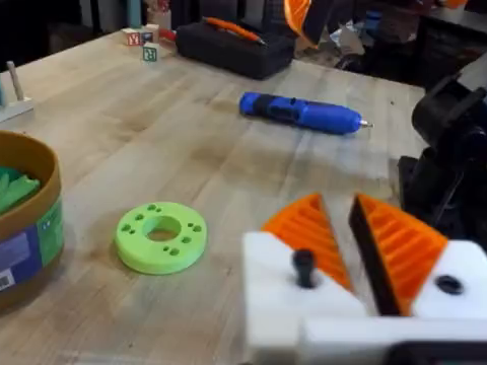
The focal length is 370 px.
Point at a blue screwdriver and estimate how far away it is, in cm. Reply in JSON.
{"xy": [298, 112], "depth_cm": 61.6}
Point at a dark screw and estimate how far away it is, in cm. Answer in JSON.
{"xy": [305, 266], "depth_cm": 10.7}
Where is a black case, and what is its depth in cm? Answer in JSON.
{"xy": [231, 46], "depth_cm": 77.2}
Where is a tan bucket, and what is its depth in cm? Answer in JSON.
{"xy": [19, 243], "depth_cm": 26.6}
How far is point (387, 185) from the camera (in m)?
0.527
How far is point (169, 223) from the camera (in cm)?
38.5
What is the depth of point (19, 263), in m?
0.276
